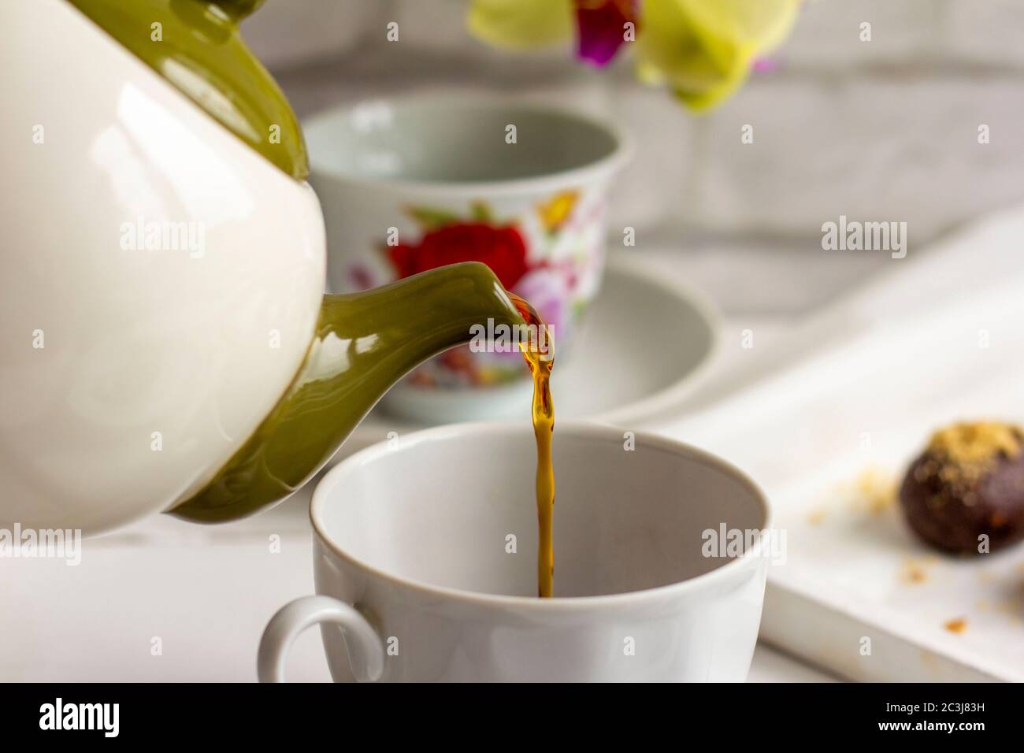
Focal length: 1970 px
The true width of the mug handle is 2.1 cm.
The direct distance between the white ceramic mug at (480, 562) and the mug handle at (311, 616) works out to 7.5 cm.
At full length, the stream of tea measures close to 5.9 cm.
